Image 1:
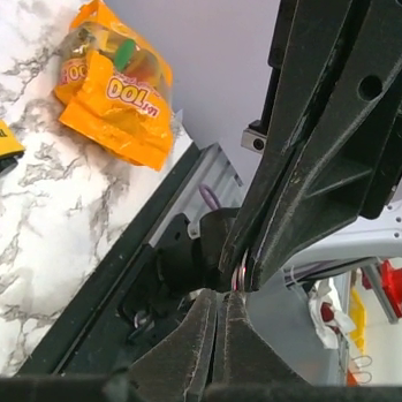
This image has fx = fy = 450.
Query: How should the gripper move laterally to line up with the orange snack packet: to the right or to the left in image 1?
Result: left
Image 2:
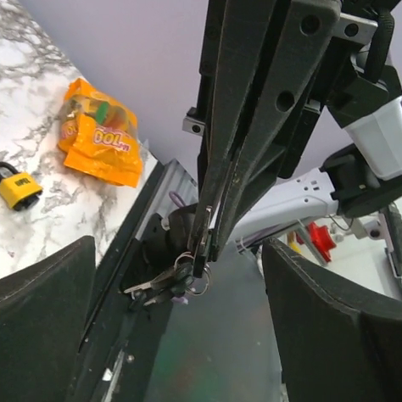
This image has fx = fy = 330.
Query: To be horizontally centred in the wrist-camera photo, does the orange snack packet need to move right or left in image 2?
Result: right
